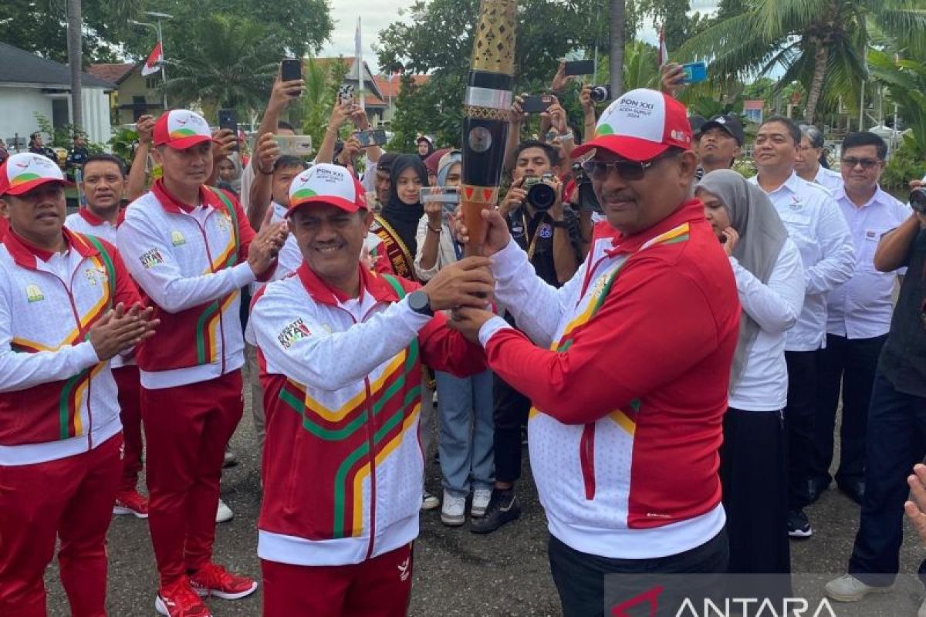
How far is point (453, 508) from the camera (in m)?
4.84
